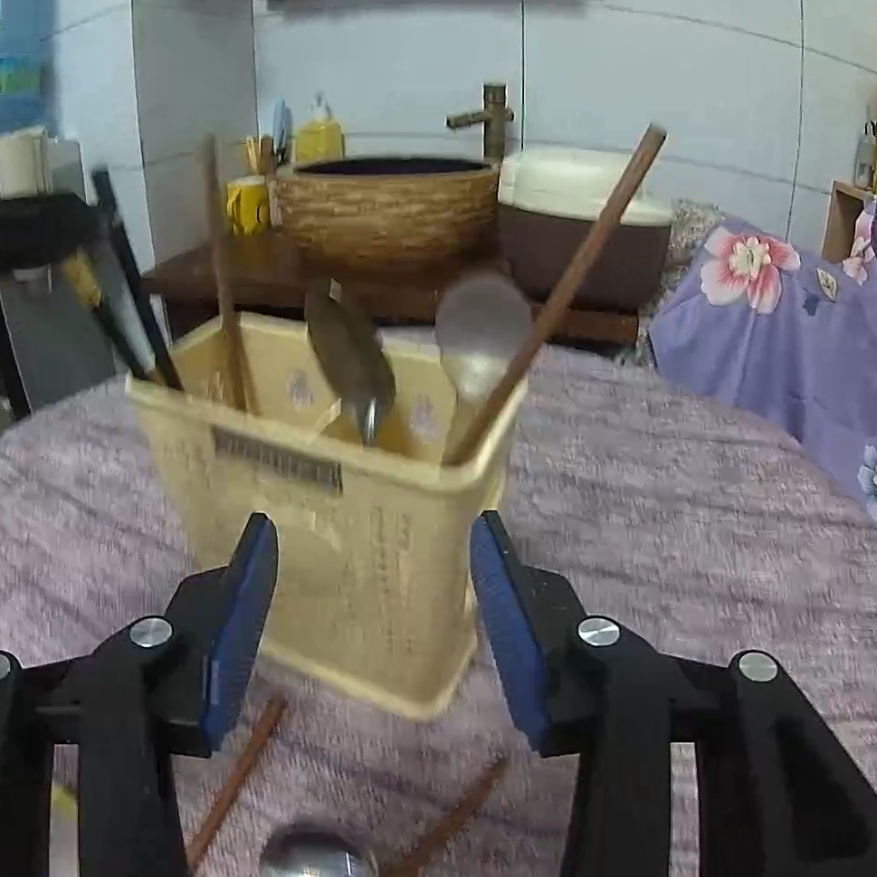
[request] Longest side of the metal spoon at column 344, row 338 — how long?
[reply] About 2.2 inches.
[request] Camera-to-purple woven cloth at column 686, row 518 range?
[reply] About 12.9 inches.
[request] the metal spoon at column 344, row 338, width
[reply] About 0.9 inches.
